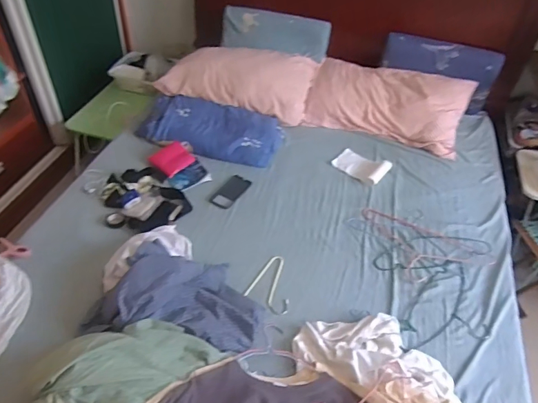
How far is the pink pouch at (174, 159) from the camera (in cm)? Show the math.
Edges: (156, 168), (189, 147)
True span across the line of sight ≈ 14.7 cm
Span in pixels = √((189 − 156)² + (168 − 147)²) = 39 px
Focal length ≈ 420 px
Distance from the camera = focal length × true span ÷ span in pixels = 420 × 14.7 ÷ 39 = 158.3 cm
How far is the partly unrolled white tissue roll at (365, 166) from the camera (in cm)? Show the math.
Edges: (333, 158), (385, 174)
True span across the line of sight ≈ 21.1 cm
Span in pixels = √((385 − 333)² + (174 − 158)²) = 54 px
Distance from the camera = focal length × true span ÷ span in pixels = 420 × 21.1 ÷ 54 = 164.1 cm
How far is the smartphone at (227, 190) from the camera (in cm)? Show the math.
Edges: (216, 206), (244, 178)
True span across the line of sight ≈ 14.0 cm
Span in pixels = √((244 − 216)² + (206 − 178)²) = 40 px
Distance from the camera = focal length × true span ÷ span in pixels = 420 × 14.0 ÷ 40 = 147.0 cm
